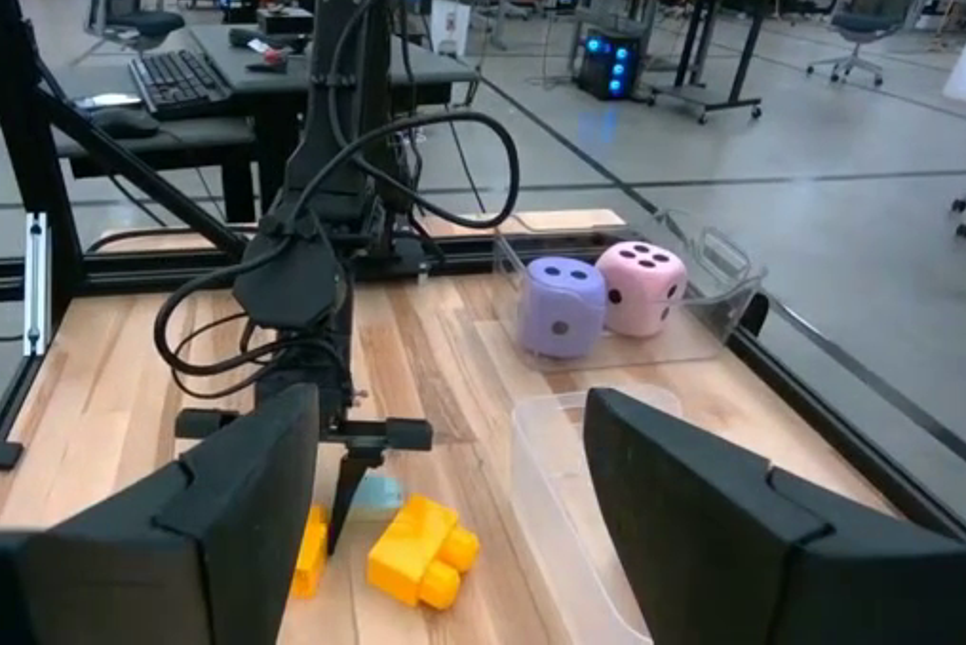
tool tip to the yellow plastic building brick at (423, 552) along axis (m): 0.23
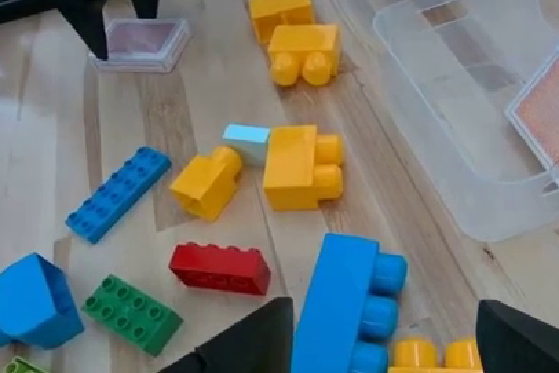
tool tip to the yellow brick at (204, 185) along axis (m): 0.24
